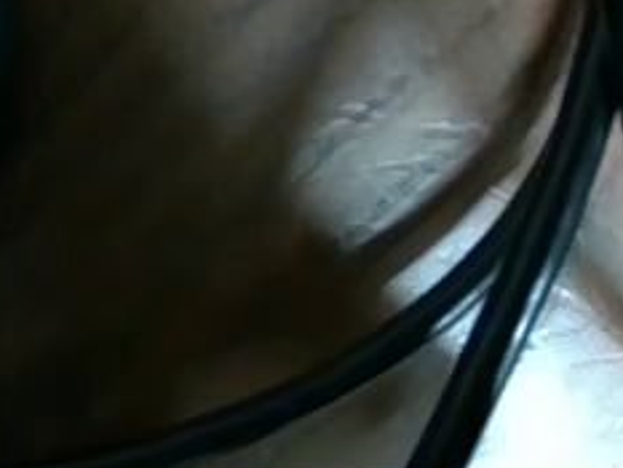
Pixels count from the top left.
The estimated depth of point (592, 124) from the camera is 9 cm.
The actual distance between point (618, 156) and point (241, 434) is close to 5 cm.
Looking through the camera, point (498, 234) is about 10 cm away.
The range from the camera to point (241, 434) is 9 cm.
The distance between the camera and point (618, 156) comes out to 10 cm.
